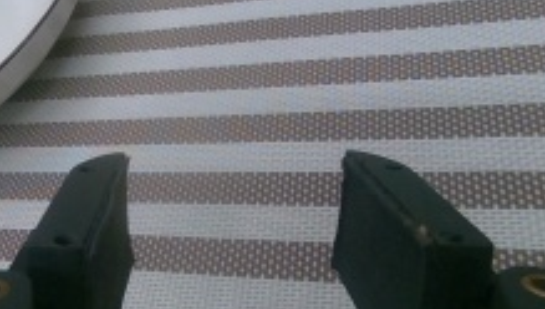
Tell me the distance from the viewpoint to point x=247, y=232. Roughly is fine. 16 cm or so.
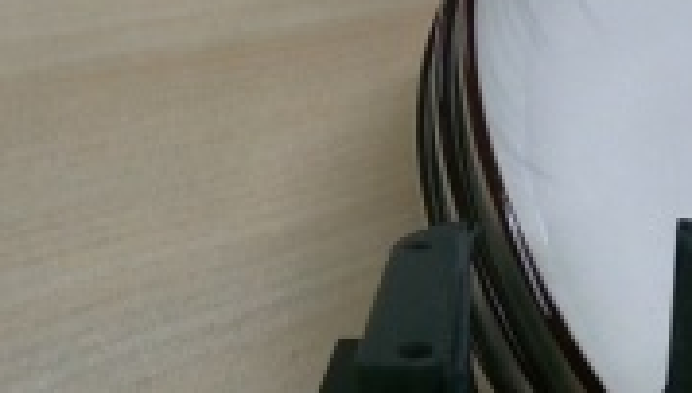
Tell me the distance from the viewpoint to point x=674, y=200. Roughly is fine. 16 cm or so.
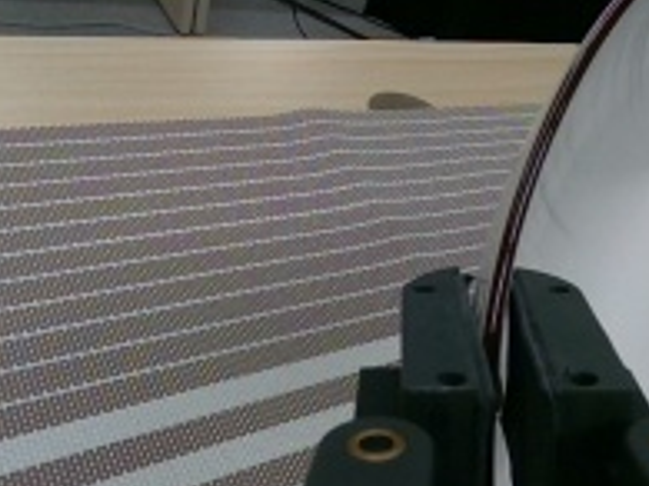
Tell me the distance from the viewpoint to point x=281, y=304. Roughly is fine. 29 cm or so.
